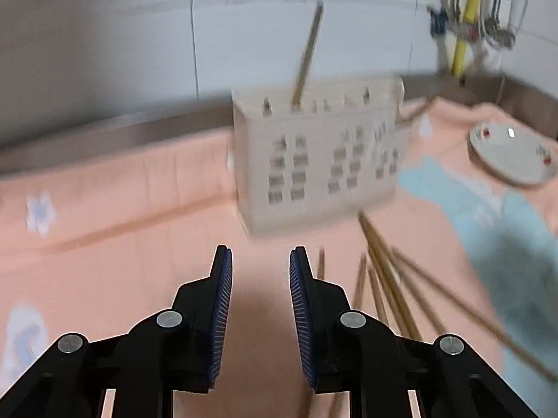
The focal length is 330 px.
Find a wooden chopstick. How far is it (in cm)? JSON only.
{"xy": [338, 405], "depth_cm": 19.1}
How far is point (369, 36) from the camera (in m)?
0.407
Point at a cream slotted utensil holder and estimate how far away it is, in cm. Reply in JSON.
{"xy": [324, 159], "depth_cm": 30.1}
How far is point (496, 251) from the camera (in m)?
0.306
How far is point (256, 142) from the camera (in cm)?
27.3
